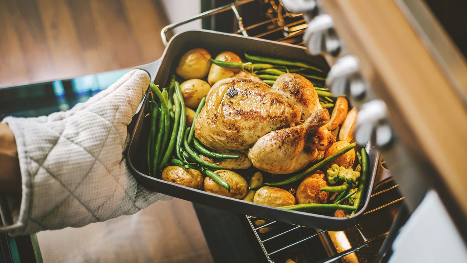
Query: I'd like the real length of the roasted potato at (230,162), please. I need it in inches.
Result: 2.9 inches
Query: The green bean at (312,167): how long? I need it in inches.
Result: 6.2 inches
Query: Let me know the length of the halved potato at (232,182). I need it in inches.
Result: 2.3 inches
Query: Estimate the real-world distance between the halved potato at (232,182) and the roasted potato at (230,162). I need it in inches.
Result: 1.2 inches
